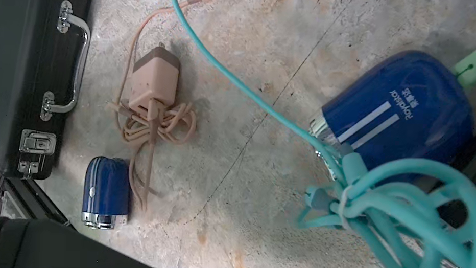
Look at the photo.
**Question:** Would taping a card over the right half of the image leave the small blue shaver @ (104, 190) mostly uncovered?
**Answer:** yes

**Question:** To drag the pink charger @ (155, 81) toward the centre of the photo, which way should it be pulled, left or right?
**Answer:** right

**Question:** If the camera pans steadily, which direction, right or left, keeps the black case @ (44, 44) in view the longest?
**Answer:** left

**Question:** Which side of the frame should the arm head for if it wants to avoid the pink charger @ (155, 81): right or left?
**Answer:** right

